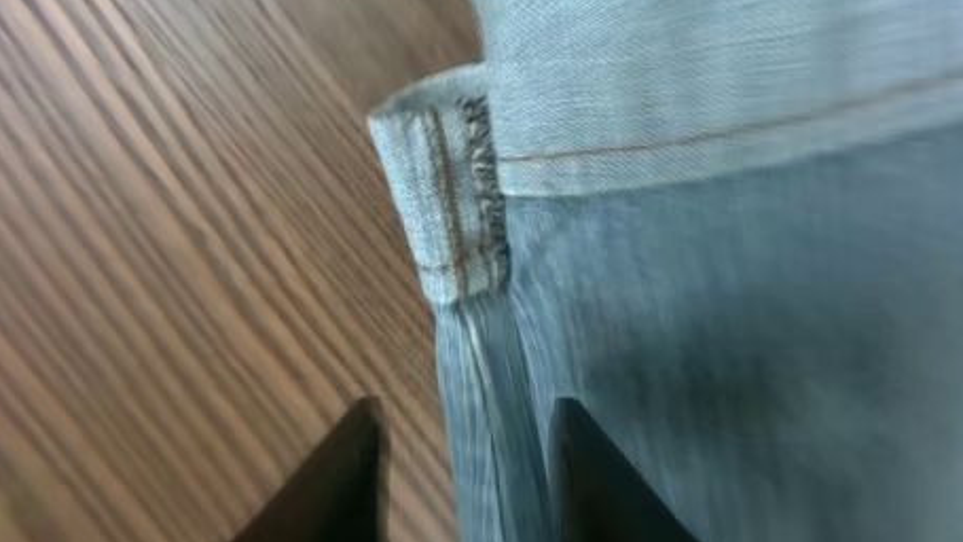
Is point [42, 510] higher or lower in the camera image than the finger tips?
lower
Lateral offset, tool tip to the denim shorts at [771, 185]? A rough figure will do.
5 cm to the right
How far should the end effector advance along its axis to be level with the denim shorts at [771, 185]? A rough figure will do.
3 cm
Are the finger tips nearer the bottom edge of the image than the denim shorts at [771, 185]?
yes
